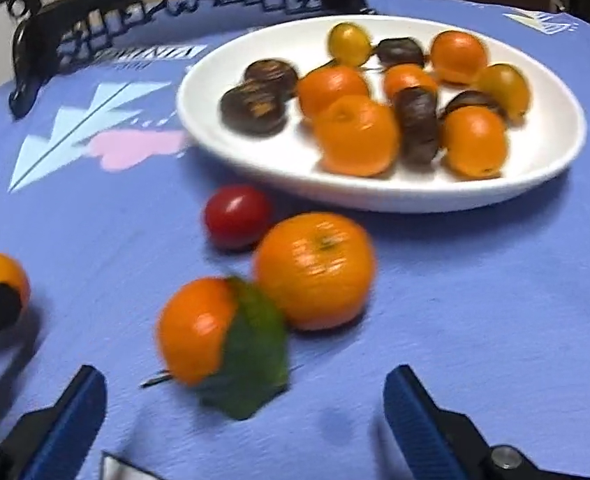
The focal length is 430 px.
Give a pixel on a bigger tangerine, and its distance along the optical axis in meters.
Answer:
(315, 267), 0.145 meters

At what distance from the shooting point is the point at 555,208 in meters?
0.202

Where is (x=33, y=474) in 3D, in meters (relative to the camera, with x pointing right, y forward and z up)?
(-0.050, 0.064, -0.047)

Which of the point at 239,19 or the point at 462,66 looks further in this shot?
the point at 239,19

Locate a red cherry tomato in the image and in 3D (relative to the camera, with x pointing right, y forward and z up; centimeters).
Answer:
[237, 212], at (-2.5, 18.3, 1.2)

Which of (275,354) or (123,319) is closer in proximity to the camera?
(275,354)

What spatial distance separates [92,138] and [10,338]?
18.0cm

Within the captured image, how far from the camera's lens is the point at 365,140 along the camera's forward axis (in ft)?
0.629

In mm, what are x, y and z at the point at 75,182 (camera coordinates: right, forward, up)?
(-142, 253, 39)

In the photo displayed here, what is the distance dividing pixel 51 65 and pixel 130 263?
0.357m

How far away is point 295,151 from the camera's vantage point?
23.8cm

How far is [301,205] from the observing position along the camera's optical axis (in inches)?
8.51

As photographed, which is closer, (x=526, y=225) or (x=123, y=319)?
(x=123, y=319)

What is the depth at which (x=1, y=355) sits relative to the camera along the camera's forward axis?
16.0 cm

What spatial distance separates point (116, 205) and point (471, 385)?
204mm

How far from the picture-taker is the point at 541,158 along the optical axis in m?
0.211

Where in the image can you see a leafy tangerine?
[197, 330]

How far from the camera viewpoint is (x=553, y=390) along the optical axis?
133 mm

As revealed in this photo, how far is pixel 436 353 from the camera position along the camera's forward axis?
151 millimetres

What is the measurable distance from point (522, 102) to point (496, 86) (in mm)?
19

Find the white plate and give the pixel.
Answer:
(550, 147)
